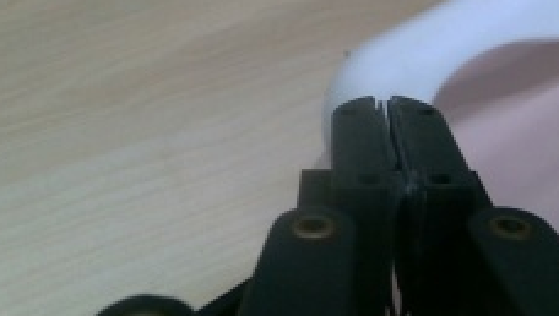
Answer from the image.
- Estimate the distance between the camera and the spot at [84, 187]. Tell me briefly.
- Roughly 30.7 centimeters.
- Which has the lower depth value, the spot at [74, 219] or the spot at [285, 3]? Tell me briefly.
- The nearer one is the spot at [74, 219].
- For the log: distance between the spot at [74, 219] and the spot at [305, 229]? Tell me briefly.
- Approximately 25.5 centimeters.
